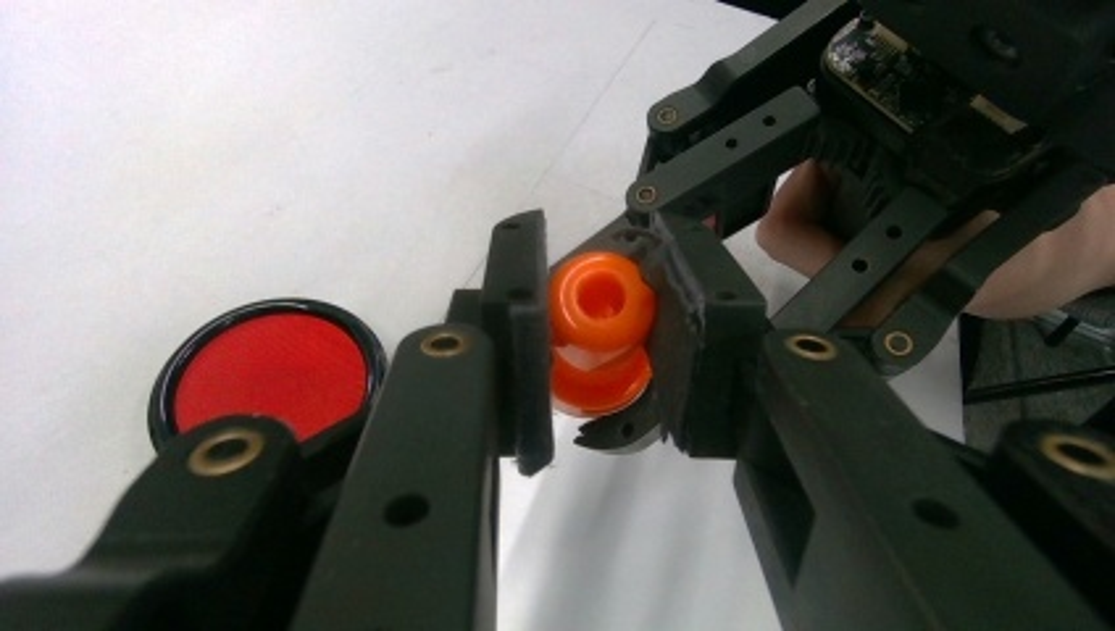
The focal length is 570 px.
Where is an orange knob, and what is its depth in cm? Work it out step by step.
Pixel: (600, 295)
Edge pixels: (602, 253), (602, 414)
Apparent size = 414 - 253 = 161 px
Real size ~ 3.3 cm
Depth = focal length * real size / apparent size = 570 * 3.3 / 161 = 11.7 cm
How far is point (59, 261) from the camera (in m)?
0.203
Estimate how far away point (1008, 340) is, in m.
1.228
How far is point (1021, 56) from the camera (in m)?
0.100
